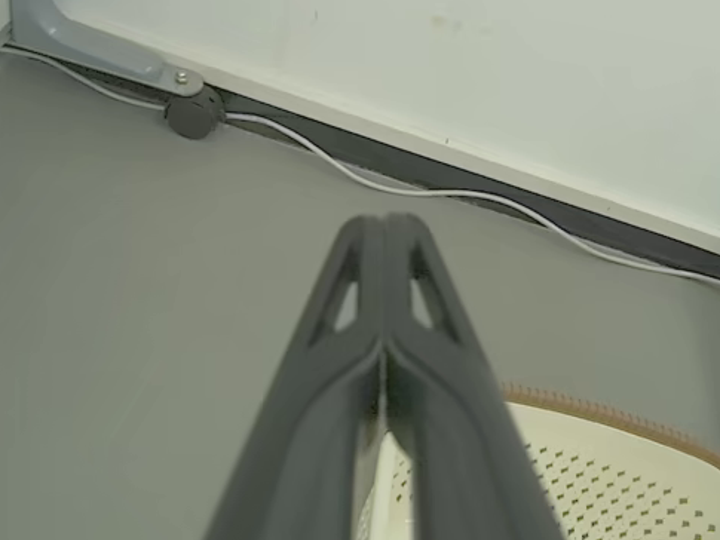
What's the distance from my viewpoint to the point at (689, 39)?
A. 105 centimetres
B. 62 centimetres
B.
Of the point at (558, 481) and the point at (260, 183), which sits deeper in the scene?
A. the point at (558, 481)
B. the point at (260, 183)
B.
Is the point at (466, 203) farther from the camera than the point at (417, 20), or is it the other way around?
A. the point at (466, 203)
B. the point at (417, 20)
A.
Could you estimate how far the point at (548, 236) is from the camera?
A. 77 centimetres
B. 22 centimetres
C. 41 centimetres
A.
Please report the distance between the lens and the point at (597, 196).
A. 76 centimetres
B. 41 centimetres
A.
